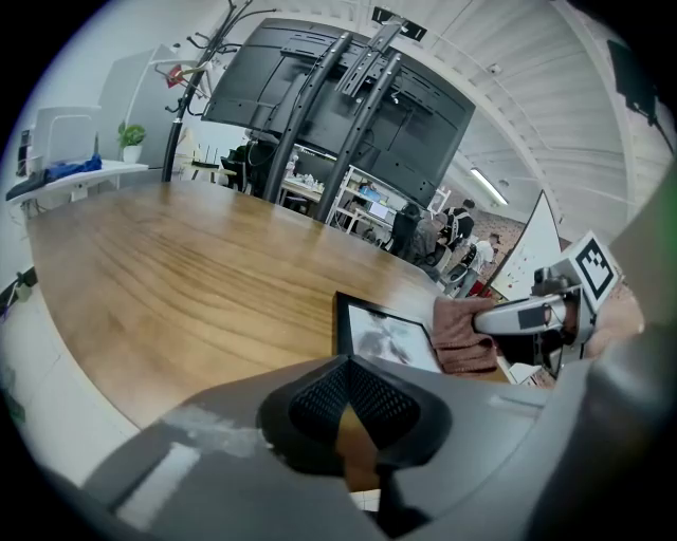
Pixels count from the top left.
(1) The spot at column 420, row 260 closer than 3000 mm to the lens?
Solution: yes
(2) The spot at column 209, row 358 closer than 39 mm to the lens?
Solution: no
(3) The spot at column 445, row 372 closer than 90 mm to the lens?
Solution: no
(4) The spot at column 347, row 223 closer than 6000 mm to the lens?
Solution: yes
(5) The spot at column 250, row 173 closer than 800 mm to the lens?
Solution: no
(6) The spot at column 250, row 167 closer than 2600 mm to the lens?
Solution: yes
